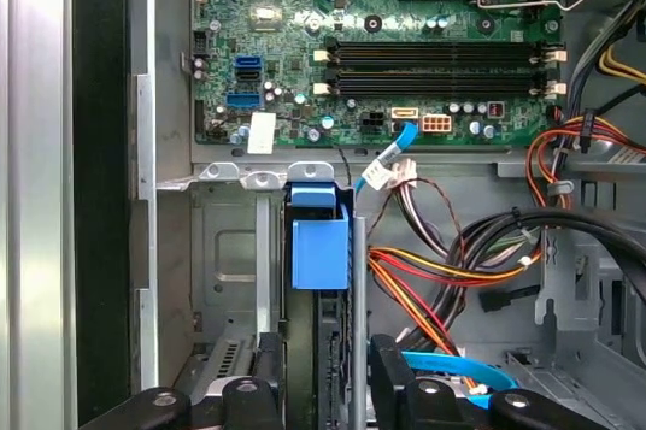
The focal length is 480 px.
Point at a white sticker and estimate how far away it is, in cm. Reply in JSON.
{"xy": [264, 122], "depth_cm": 26.0}
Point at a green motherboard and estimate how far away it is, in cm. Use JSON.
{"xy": [339, 24], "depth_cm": 31.2}
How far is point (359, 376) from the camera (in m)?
0.188
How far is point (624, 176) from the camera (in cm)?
24.8
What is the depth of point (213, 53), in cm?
31.5
